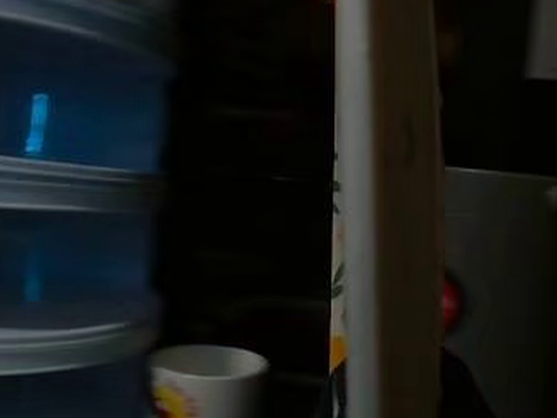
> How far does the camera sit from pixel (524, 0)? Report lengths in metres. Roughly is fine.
0.50 m
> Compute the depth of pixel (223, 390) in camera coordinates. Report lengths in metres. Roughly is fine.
0.47 m
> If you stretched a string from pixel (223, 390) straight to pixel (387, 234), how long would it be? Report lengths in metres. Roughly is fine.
0.43 m
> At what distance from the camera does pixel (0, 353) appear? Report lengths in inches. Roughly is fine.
16 in
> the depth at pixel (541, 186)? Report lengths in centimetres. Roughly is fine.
38 cm
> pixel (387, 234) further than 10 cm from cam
No
